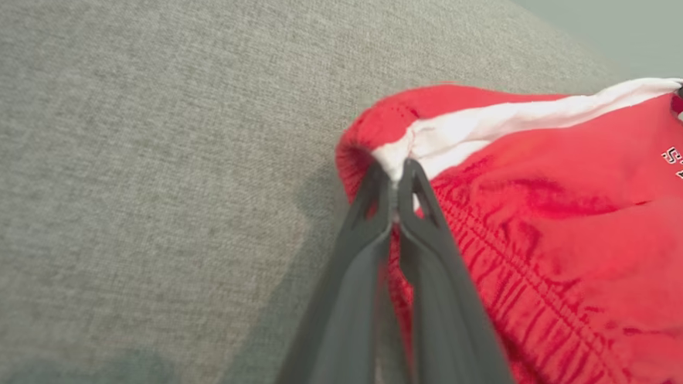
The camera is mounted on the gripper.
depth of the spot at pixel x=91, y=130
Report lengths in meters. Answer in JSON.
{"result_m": 0.109}
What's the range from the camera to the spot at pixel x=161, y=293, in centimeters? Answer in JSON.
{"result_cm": 10.3}
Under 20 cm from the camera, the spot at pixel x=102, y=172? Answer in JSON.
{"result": true}
